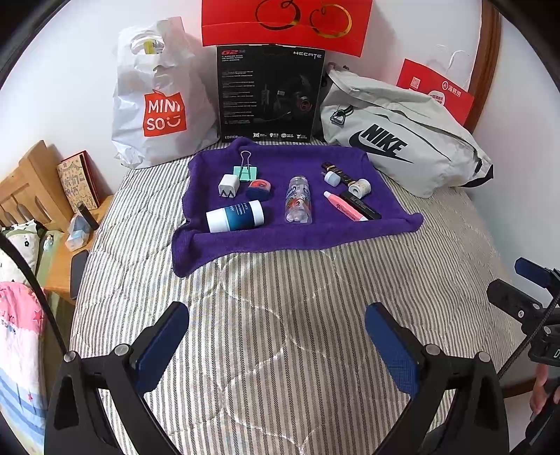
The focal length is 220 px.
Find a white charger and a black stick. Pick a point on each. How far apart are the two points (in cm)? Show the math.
White charger: pixel (228, 186), depth: about 32.5 cm
Black stick: pixel (362, 206), depth: about 33.5 cm
Gap in the image plane: about 22.0 cm
Depth gap = 33.5 - 32.5 = 1.0 cm
Straight-line distance = sqrt(gap in the image plane^2 + depth gap^2) = sqrt(22.0^2 + 1.0^2) = 22.0 cm
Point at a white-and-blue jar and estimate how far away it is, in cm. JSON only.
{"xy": [234, 216], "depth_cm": 27.7}
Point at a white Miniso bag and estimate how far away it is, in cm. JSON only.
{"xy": [157, 104], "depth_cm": 27.9}
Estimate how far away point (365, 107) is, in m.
0.373
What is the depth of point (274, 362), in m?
0.210
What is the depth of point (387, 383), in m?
0.192
